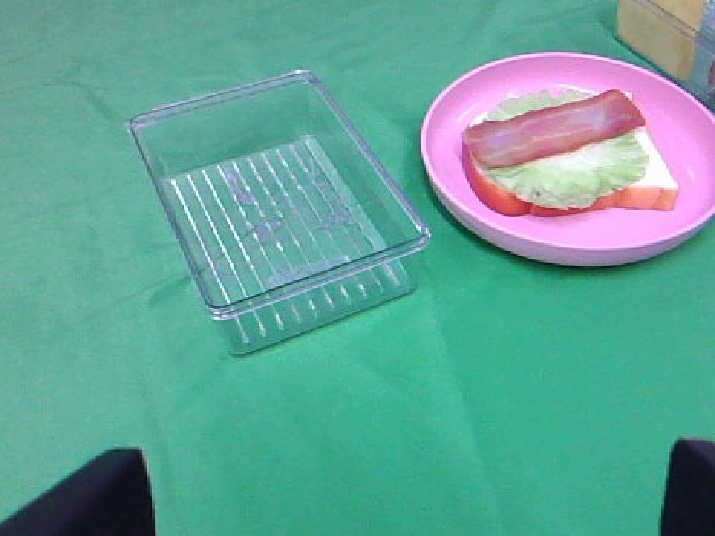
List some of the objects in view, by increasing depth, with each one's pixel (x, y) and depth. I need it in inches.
- green lettuce leaf: [577, 178], 19.8 in
- white bread slice: [657, 190], 19.8 in
- clear plastic tray: [285, 221], 20.0 in
- bacon slice: [530, 135], 20.6 in

